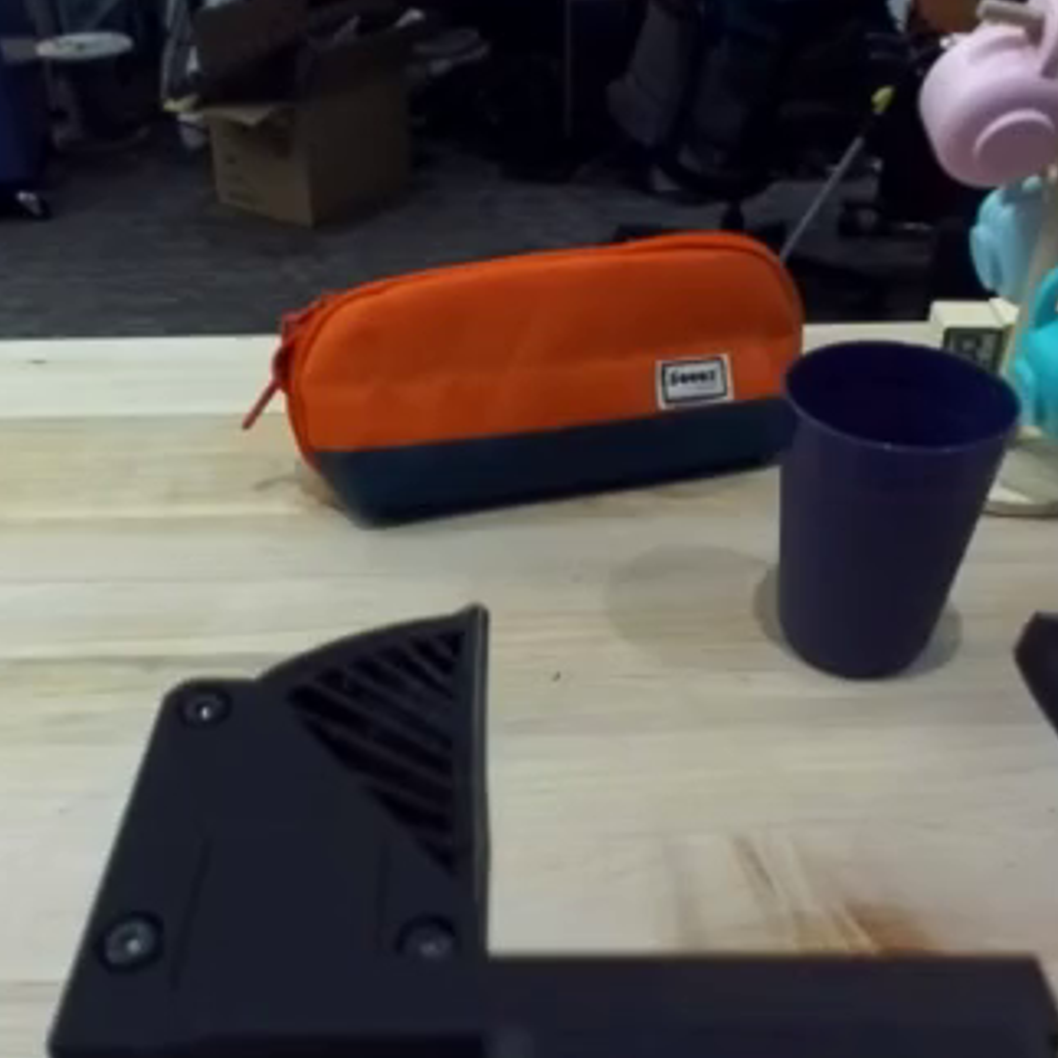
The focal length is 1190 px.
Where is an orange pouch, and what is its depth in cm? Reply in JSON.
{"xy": [558, 371], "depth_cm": 50.4}
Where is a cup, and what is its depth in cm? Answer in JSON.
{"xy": [908, 417], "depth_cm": 42.8}
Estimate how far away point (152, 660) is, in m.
0.446
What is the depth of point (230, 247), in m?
2.972
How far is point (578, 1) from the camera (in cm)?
298.5
